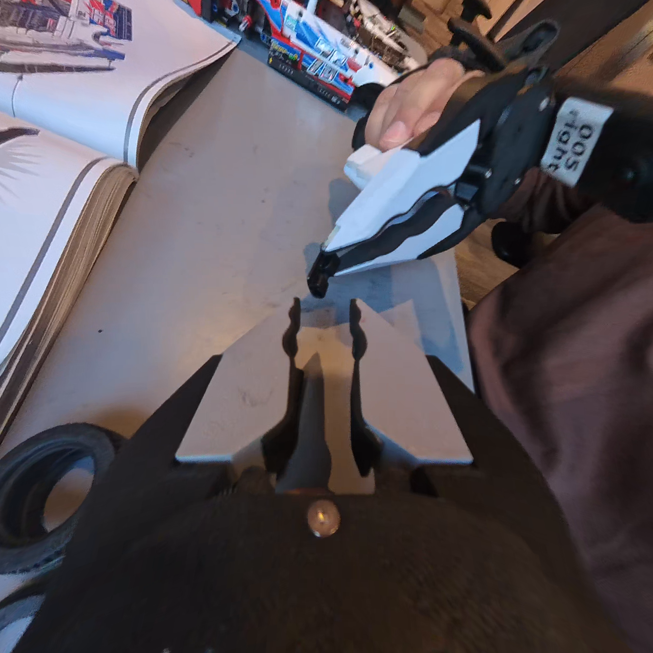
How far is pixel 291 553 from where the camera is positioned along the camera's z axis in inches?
1.79

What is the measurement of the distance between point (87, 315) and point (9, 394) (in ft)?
0.149

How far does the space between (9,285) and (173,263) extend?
7.1 centimetres

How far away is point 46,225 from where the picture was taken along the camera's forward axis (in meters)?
0.120

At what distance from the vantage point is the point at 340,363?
0.192m

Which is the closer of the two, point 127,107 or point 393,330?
point 393,330

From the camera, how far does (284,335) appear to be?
0.103 m

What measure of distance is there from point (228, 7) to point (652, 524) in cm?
54.0

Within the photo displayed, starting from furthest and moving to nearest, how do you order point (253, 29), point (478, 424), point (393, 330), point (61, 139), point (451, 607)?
point (253, 29)
point (61, 139)
point (393, 330)
point (478, 424)
point (451, 607)

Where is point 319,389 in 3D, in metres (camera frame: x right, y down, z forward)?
(-0.005, 0.041, 0.177)

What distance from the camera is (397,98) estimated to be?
185 mm

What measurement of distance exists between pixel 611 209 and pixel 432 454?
182 millimetres

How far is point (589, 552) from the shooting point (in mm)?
169

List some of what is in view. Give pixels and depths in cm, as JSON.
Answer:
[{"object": "black tyre", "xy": [42, 484], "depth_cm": 10.5}, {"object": "open instruction booklet", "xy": [63, 177], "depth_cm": 12.8}]

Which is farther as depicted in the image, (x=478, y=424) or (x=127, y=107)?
(x=127, y=107)

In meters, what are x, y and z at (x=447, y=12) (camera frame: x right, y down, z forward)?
(1.643, -4.272, 3.722)

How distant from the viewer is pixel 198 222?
188 mm

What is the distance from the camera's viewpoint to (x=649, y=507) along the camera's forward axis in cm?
15.5
